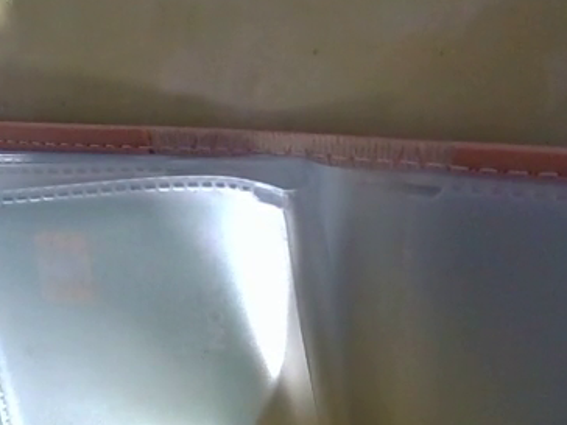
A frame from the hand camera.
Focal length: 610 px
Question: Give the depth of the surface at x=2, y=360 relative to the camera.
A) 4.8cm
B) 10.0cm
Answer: B) 10.0cm

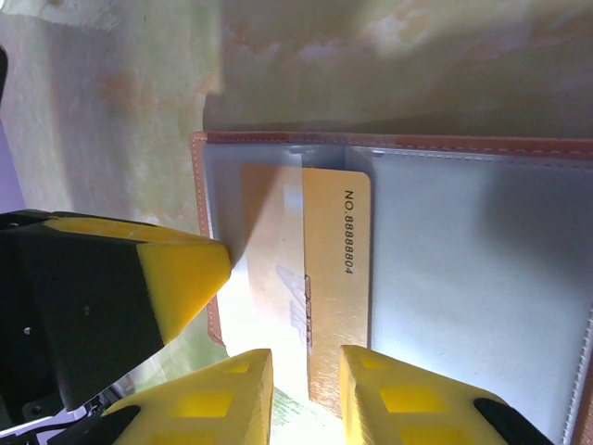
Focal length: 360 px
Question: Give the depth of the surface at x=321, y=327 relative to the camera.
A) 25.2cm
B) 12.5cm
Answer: B) 12.5cm

